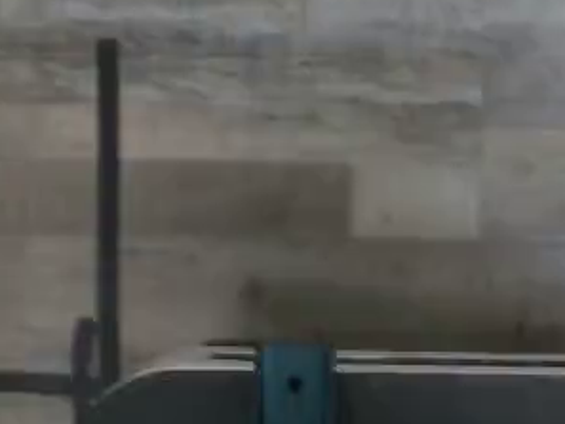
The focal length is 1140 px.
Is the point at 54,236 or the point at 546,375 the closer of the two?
the point at 546,375

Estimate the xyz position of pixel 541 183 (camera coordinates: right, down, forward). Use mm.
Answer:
(213, -23, 936)

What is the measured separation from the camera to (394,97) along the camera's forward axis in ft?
3.115

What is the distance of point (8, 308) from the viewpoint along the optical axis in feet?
3.240

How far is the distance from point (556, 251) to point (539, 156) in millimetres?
79

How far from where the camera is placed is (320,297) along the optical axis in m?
0.958

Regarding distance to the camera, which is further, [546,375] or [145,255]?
[145,255]

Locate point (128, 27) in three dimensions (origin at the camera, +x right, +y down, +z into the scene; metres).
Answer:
(-0.131, -0.157, 0.974)

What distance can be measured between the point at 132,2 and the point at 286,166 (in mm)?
191

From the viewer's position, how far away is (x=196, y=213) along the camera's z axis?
97.0 centimetres

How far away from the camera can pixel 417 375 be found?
0.616 metres

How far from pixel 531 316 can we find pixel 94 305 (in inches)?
14.44

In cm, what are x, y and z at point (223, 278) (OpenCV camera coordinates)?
(-5.0, 5.6, 96.8)

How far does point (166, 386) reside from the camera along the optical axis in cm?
62.9

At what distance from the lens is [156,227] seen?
3.194 ft

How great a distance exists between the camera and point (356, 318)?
0.955m

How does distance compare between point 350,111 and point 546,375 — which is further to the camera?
point 350,111

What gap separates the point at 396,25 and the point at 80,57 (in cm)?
26.9

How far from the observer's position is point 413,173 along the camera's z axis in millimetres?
948

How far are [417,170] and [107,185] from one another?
263mm
